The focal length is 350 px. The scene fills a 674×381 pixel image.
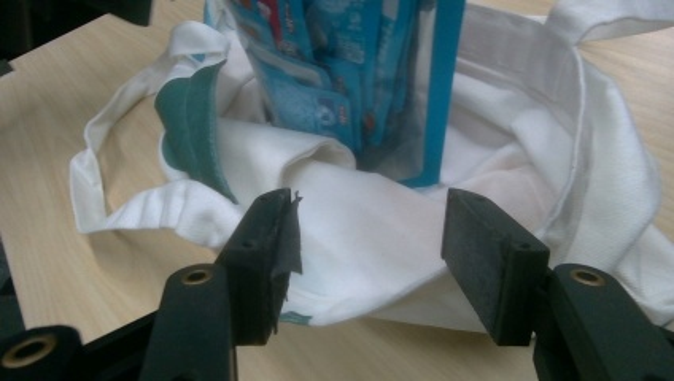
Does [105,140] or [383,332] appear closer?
[383,332]

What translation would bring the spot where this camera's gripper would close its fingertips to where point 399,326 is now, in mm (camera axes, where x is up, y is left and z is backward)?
(-64, -24, -66)

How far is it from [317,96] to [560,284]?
5.78 inches

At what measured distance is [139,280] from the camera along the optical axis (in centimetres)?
22.3

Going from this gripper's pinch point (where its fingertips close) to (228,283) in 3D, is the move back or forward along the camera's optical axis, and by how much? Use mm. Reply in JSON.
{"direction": "back", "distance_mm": 43}

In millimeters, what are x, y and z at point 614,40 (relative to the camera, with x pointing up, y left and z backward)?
(117, -218, -269)

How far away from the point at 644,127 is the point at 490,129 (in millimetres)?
96

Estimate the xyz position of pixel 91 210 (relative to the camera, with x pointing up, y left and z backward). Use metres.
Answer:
(-0.015, 0.182, -0.255)

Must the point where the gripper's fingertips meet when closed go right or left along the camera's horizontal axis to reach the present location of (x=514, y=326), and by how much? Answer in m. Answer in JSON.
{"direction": "right", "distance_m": 0.029}

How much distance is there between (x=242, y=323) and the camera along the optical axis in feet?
0.235

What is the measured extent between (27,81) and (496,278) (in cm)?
54.8

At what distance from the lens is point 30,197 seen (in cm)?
28.9

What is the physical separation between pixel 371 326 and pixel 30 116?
41.6 cm

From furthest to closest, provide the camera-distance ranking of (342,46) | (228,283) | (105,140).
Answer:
(105,140)
(342,46)
(228,283)

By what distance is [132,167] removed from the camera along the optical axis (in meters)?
0.285

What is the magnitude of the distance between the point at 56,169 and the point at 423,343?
1.101ft

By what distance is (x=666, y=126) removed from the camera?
8.52 inches

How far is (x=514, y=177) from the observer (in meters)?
0.200

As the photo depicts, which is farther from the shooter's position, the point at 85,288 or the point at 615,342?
the point at 85,288

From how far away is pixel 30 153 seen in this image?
325 millimetres

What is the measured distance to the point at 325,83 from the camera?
0.176m

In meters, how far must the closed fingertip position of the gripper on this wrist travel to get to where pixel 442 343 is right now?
0.100

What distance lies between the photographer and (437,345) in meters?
0.170

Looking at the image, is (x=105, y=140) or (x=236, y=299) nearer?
(x=236, y=299)

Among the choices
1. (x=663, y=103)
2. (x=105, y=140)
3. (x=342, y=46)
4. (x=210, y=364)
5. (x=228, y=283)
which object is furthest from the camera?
(x=105, y=140)

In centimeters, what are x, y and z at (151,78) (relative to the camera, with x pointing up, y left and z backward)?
(10.9, 18.0, -33.5)

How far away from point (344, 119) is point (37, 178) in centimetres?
29.3
